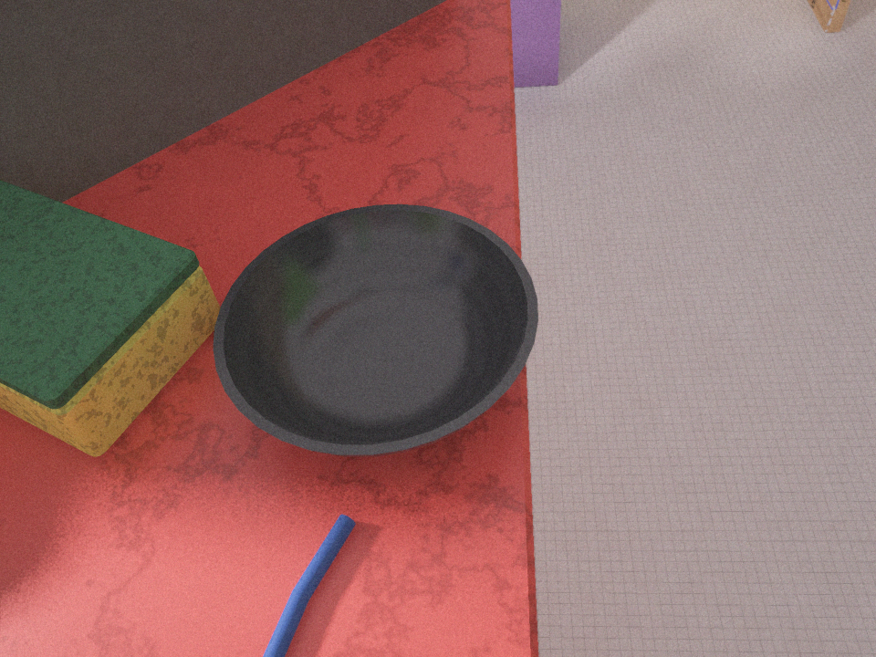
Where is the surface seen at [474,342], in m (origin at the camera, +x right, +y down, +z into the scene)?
(0.011, 0.004, 0.237)

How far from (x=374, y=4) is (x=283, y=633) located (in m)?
0.287

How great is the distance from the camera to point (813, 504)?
0.979 m

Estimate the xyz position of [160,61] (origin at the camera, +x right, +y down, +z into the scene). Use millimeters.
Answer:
(-111, -107, 304)

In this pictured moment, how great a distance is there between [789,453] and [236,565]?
0.987 meters

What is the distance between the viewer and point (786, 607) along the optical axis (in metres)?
0.900

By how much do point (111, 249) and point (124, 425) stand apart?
0.182 feet

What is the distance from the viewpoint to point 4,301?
0.228 metres

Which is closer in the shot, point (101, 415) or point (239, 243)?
point (101, 415)

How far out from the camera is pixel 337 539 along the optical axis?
20.0 cm

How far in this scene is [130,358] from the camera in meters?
0.224

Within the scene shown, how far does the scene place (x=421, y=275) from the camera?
0.253 metres

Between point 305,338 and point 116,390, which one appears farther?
point 305,338

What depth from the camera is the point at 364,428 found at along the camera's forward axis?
8.69 inches

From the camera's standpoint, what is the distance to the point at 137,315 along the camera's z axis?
0.221 metres

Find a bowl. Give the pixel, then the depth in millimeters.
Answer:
(375, 329), 246 millimeters

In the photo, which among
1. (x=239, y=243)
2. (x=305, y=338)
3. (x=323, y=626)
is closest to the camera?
(x=323, y=626)

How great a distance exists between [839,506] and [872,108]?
899 millimetres
